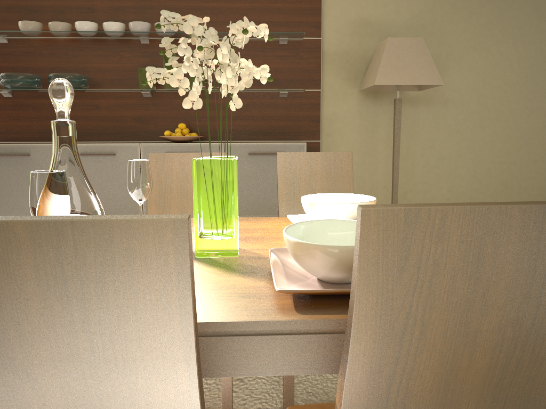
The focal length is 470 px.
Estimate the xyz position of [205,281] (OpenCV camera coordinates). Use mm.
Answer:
(-143, 164, 1000)

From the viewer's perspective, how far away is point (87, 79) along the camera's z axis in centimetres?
356

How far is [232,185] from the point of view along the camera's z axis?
117cm

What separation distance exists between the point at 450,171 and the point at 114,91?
281 centimetres

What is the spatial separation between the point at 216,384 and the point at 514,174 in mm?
3200

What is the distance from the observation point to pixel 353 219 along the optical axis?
54.6 inches

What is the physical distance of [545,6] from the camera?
3.84 meters

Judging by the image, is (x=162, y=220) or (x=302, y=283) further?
(x=302, y=283)

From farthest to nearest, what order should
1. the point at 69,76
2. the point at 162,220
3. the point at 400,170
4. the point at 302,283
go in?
the point at 400,170, the point at 69,76, the point at 302,283, the point at 162,220

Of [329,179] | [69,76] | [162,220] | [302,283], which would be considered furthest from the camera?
[69,76]

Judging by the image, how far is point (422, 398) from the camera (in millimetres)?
656

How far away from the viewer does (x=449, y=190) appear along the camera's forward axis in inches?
159

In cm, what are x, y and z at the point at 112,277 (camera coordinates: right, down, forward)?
(-17, 8, 49)

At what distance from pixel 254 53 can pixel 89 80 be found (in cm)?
131

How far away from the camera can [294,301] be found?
884 millimetres

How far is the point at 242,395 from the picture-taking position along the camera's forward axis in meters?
2.01

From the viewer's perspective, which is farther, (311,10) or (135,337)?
(311,10)

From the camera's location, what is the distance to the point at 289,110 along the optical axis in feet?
12.6

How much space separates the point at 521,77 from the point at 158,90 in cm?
295

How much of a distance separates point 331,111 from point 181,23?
2903 mm

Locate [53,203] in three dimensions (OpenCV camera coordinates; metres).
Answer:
(-0.43, 0.00, 0.92)

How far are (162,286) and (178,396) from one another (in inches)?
5.9

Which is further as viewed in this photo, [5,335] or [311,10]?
[311,10]
